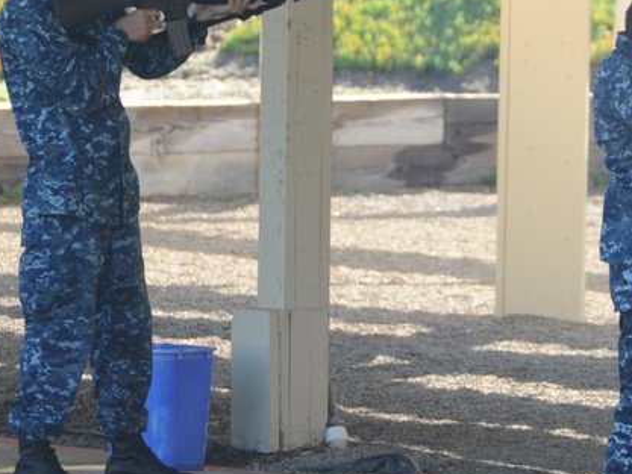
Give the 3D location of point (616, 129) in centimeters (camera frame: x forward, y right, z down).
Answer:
(1218, 84, -30)

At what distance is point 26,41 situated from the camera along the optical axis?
1471 cm

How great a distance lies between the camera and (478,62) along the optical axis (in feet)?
171

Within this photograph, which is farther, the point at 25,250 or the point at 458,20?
the point at 458,20

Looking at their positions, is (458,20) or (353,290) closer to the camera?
(353,290)

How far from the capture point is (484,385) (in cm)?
2224

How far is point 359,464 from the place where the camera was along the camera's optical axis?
1721cm

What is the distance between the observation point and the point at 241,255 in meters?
35.0

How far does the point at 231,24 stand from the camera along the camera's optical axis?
51.3m

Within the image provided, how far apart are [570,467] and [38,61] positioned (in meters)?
4.03

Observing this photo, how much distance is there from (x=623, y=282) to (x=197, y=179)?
31151 mm

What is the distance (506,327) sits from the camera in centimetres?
2693

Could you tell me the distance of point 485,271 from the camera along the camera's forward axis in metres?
33.6

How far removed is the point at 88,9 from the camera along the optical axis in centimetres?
1471

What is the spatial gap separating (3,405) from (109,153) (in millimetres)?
5430

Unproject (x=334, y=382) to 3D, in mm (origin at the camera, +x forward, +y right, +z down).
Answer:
(22149, 93, 741)

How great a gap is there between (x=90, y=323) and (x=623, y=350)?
11.0 ft

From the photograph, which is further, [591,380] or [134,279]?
[591,380]

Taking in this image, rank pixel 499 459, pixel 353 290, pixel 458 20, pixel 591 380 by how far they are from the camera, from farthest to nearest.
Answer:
pixel 458 20, pixel 353 290, pixel 591 380, pixel 499 459

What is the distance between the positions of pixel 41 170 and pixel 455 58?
37238 millimetres

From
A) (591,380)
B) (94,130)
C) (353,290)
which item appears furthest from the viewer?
(353,290)

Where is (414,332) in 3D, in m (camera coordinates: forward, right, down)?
(26.54, 0.60, 0.58)

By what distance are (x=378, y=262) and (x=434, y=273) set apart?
919 millimetres
